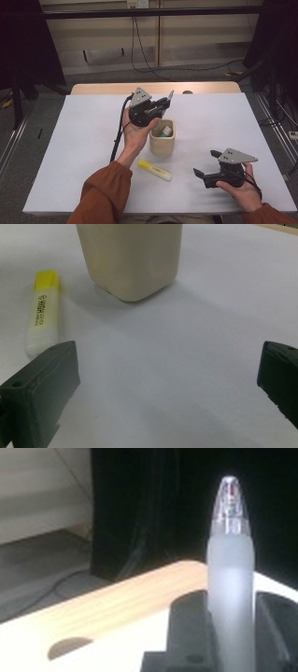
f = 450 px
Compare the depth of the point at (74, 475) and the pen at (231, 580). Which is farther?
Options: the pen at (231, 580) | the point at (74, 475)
the point at (74, 475)
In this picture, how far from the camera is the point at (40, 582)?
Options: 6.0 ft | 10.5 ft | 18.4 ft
6.0 ft
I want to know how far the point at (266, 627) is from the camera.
0.3 ft
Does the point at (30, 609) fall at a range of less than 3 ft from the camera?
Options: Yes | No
No
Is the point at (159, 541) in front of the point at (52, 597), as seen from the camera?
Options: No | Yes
Yes
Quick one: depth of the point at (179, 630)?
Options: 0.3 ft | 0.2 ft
0.3 ft
